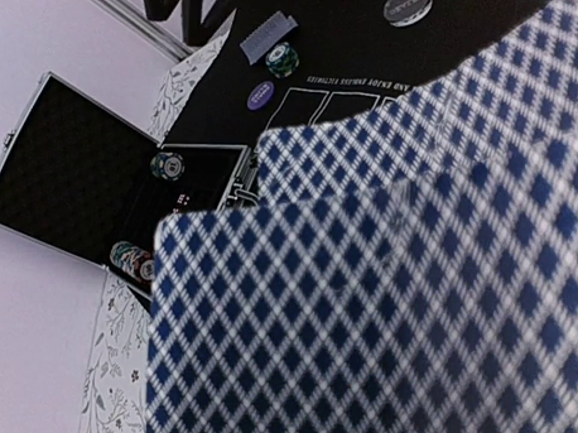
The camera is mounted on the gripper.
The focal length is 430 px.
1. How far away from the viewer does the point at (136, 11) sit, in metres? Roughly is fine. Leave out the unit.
0.77
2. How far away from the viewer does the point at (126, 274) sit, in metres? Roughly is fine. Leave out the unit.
0.54
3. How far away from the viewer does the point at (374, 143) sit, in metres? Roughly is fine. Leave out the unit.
0.07
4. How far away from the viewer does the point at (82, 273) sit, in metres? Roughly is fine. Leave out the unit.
0.62
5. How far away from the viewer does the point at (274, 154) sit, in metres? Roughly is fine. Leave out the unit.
0.08
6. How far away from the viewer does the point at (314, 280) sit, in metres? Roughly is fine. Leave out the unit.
0.05
